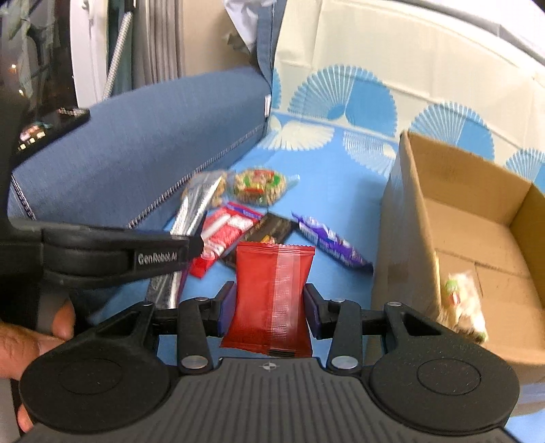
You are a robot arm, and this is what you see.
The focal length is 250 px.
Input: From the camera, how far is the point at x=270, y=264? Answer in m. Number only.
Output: 0.151
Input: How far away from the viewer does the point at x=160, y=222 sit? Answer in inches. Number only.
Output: 12.8
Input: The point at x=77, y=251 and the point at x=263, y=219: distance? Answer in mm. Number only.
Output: 264
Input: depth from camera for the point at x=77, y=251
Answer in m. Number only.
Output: 0.078
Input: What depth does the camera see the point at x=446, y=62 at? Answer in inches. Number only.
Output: 16.0
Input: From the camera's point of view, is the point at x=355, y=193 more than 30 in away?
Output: nope
